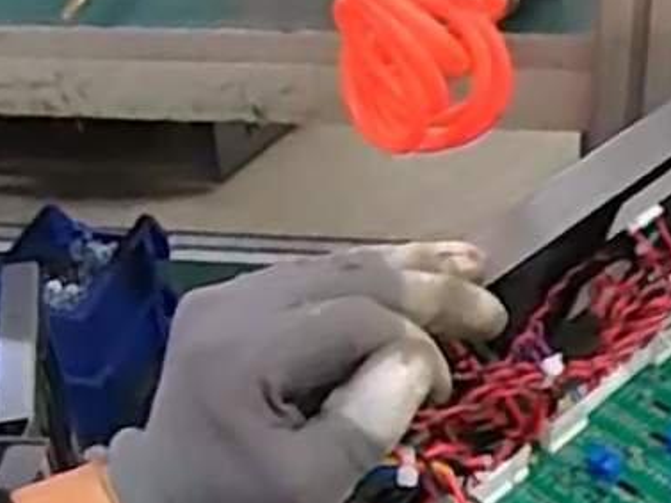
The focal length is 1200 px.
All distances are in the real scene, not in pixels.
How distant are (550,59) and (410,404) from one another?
33.3cm

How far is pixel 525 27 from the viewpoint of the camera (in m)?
0.655

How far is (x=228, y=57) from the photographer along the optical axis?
69.1 cm

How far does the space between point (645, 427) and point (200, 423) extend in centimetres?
23.0

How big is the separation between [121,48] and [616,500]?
0.387m

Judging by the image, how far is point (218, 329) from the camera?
1.226 feet

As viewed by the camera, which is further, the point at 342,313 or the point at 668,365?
the point at 668,365

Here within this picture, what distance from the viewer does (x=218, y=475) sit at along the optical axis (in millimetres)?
372

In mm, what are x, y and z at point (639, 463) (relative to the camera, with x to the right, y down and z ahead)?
(126, 88, 498)

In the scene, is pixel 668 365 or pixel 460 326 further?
pixel 668 365

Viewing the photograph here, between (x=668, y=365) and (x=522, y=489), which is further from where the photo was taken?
(x=668, y=365)

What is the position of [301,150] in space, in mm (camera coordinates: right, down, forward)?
(-36, -109, 1290)

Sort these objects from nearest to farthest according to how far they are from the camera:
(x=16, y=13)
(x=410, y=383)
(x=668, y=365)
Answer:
(x=410, y=383), (x=668, y=365), (x=16, y=13)

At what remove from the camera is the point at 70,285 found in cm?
99.2

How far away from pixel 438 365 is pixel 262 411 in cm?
5.7

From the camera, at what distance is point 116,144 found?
51.76 inches

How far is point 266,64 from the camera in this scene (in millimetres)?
692

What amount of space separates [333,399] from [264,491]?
0.035m

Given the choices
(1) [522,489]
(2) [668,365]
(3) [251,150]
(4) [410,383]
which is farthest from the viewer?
(3) [251,150]

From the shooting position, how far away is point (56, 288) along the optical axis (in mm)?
989

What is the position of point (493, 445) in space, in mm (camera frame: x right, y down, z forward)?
(64, 78, 484)

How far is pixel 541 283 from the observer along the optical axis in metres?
0.514

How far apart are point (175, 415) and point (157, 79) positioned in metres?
0.371
